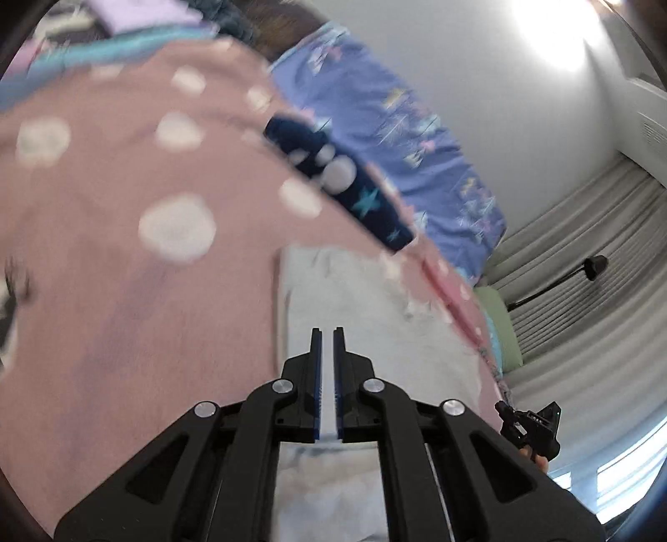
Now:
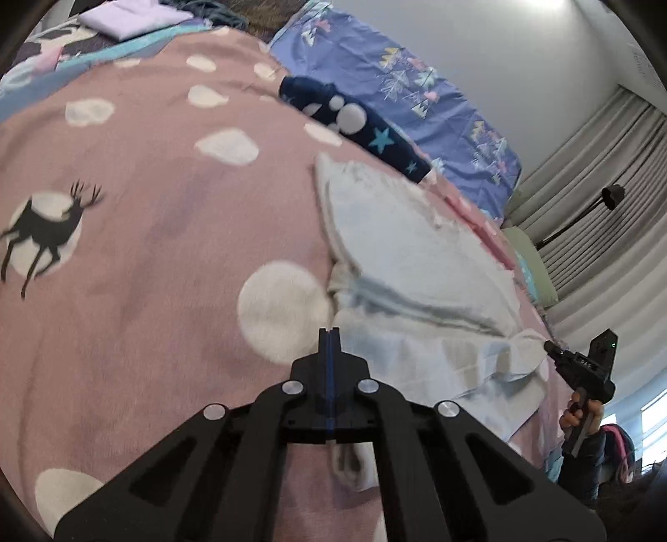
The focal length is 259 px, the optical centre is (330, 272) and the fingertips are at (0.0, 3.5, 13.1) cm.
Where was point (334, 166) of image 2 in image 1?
[304, 256]
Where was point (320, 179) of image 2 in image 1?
[282, 283]
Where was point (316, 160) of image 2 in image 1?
[283, 253]
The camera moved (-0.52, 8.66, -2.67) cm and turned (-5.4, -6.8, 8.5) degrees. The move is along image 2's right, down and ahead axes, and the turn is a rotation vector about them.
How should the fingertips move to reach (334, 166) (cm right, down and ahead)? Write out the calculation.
Same point in image 1: (304, 256)
Lens distortion: too large to triangulate
Depth by eye ≈ 28.3 cm
Right of the camera ≈ 0.5 cm
Down from the camera ≈ -12.3 cm
From the fingertips = (right, down, depth) - fingertips = (0.5, -12.3, 28.3) - (0.0, 3.5, 13.1) = (0.5, -15.8, 15.2) cm
Is that point where the fingertips would close? no
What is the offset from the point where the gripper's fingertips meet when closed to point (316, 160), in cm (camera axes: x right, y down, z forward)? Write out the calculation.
Same point in image 1: (283, 253)
Lens distortion: too large to triangulate
Depth by eye ≈ 26.7 cm
Right of the camera ≈ -1.6 cm
Down from the camera ≈ -12.4 cm
From the fingertips = (right, down, depth) - fingertips = (-1.6, -12.4, 26.7) - (0.0, 3.5, 13.1) = (-1.6, -15.9, 13.6) cm
Is that point where the fingertips would close? no
